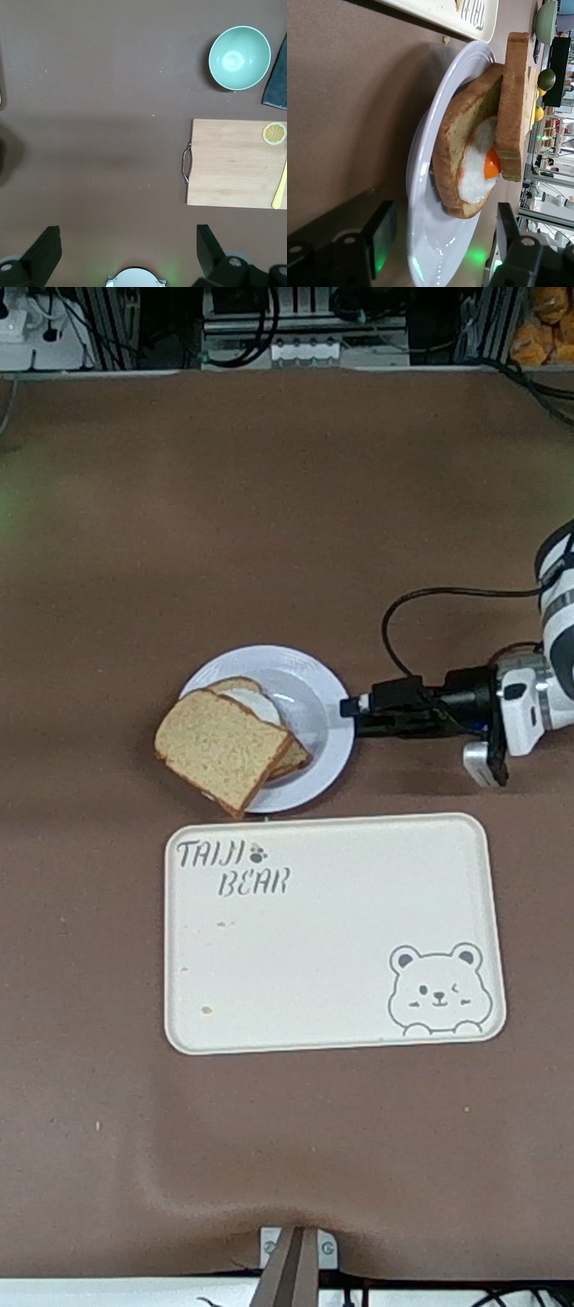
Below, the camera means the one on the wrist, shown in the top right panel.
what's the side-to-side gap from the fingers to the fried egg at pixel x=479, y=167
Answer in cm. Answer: 2.5 cm right or so.
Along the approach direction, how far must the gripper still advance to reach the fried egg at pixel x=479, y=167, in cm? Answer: About 8.8 cm along the axis.
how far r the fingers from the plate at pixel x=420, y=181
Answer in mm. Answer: My estimate: 31 mm.
